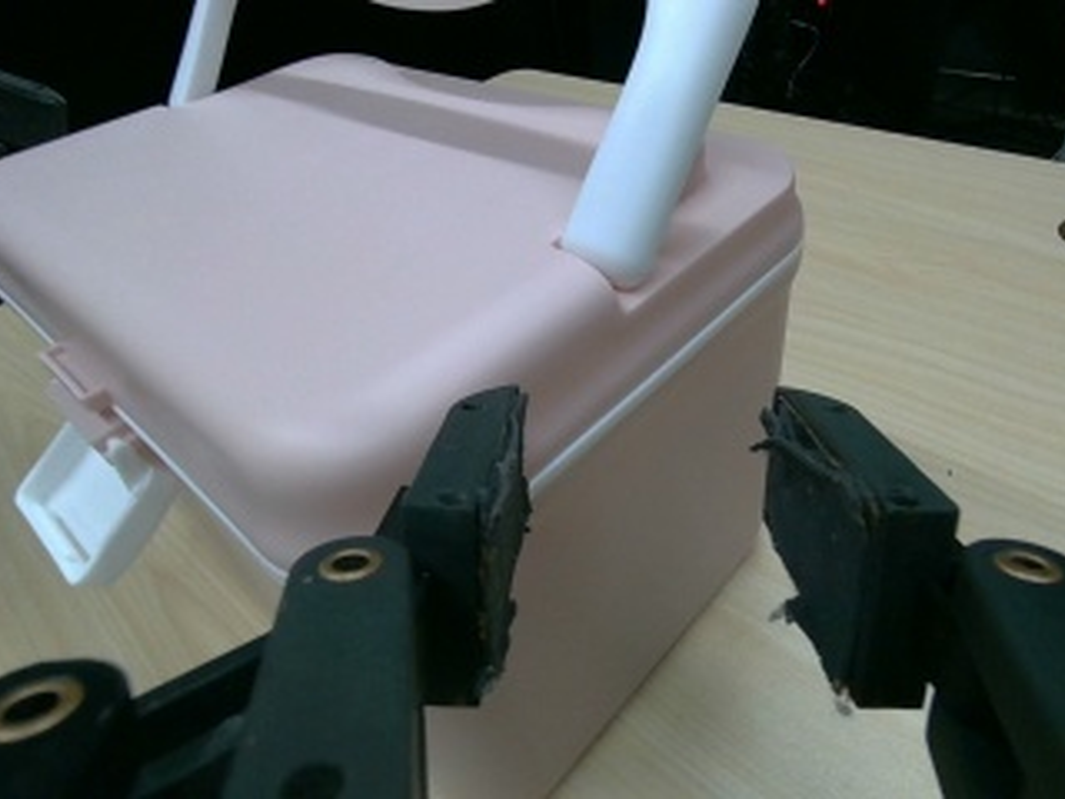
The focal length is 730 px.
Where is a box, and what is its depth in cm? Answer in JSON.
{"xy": [331, 264], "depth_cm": 15.2}
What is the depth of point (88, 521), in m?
0.173
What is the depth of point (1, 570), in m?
0.303
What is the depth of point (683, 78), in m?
0.133
